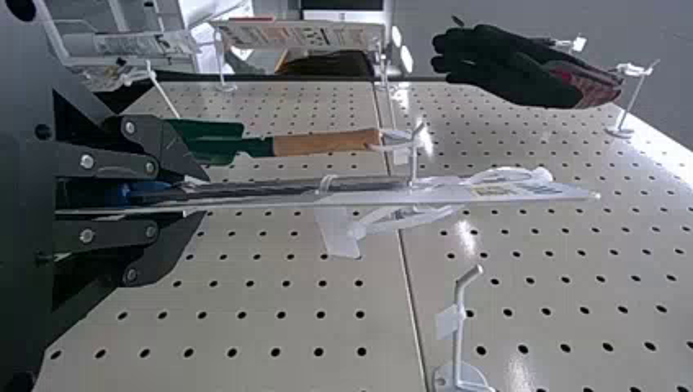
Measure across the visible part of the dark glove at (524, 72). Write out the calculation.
True span ~ 7.5 cm
Endpoints: (517, 104), (532, 40)
Span in pixels = sqrt((532 - 517)**2 + (104 - 40)**2) = 66 px
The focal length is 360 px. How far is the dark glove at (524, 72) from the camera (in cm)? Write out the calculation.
Distance from the camera = focal length * true span / span in pixels = 360 * 7.5 / 66 = 40.9 cm
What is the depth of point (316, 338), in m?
0.244
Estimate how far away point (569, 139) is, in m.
0.479
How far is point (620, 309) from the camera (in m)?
0.266
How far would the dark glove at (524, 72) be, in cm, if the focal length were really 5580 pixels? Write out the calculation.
Distance from the camera = focal length * true span / span in pixels = 5580 * 7.5 / 66 = 634.1 cm
